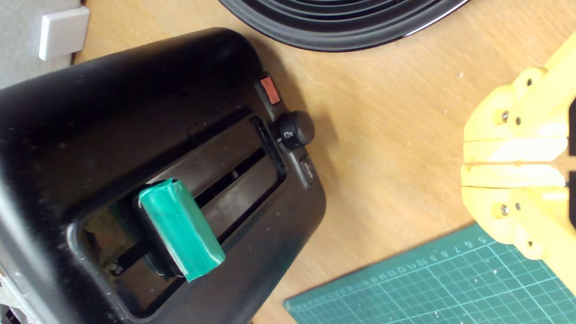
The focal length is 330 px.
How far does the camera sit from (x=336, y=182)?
0.468 m

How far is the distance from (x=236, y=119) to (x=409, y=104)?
194 millimetres

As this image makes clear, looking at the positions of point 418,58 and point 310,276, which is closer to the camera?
point 418,58

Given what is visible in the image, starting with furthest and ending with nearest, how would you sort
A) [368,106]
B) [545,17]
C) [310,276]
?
[310,276], [368,106], [545,17]

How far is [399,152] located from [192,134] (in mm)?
247

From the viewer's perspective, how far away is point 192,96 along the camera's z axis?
0.308 m

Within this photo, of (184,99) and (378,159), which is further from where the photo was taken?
(378,159)

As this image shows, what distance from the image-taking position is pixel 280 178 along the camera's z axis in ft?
1.223

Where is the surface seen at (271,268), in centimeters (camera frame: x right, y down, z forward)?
(-0.7, 9.8, 33.2)

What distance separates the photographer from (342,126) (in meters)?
0.427

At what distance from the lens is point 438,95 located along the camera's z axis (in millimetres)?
355

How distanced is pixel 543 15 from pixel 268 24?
0.895 feet

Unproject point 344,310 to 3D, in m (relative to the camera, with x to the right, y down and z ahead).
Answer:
(0.110, 0.232, 0.554)

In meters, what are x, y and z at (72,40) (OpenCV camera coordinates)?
(-0.336, -0.212, 0.545)

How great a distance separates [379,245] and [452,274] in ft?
0.313

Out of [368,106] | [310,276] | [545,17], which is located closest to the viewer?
[545,17]

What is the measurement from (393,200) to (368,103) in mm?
132

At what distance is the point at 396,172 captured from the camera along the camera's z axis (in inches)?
16.33

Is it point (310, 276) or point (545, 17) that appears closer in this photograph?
point (545, 17)

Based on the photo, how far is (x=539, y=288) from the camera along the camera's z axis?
1.257 ft

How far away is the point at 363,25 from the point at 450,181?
0.658 feet

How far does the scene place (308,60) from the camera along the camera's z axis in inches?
16.28

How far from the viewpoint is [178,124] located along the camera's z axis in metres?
0.290
